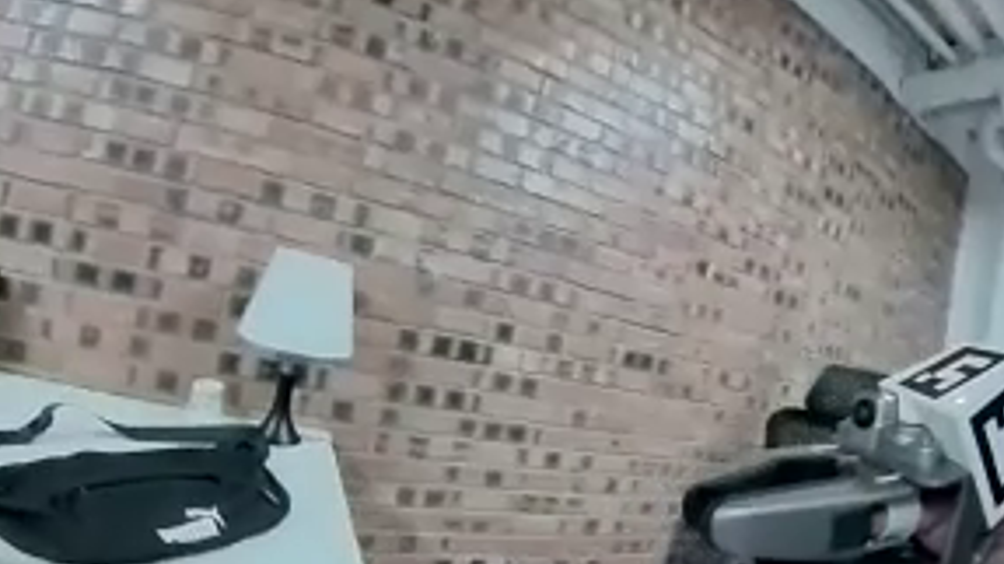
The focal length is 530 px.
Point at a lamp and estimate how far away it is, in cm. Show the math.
Location: (299, 320)
Opposite edges: (246, 345), (351, 345)
Apparent size = 351 - 246 = 105 px
Real size ~ 18.4 cm
Distance = focal length * real size / apparent size = 530 * 18.4 / 105 = 92.9 cm
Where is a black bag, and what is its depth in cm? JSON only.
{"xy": [204, 492], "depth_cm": 58.4}
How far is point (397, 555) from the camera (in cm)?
120.5
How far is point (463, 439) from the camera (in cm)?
124.4
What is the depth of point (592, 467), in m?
1.416
